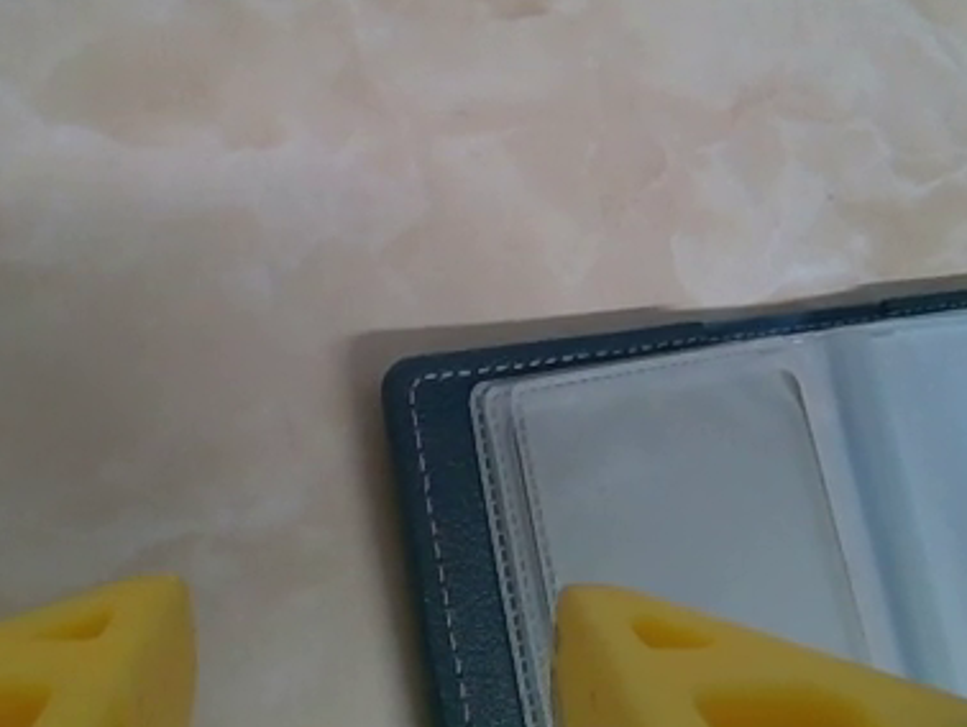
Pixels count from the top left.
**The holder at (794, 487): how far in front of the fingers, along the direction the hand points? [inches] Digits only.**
2.2

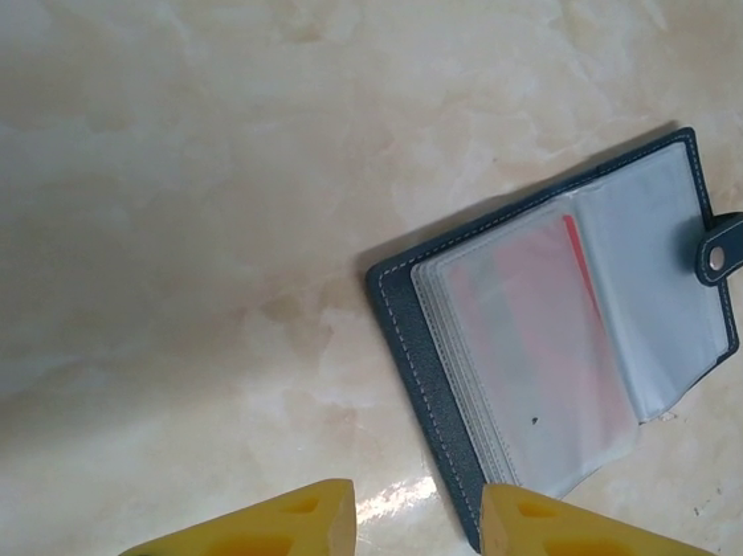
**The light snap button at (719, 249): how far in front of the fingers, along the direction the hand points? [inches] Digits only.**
5.1

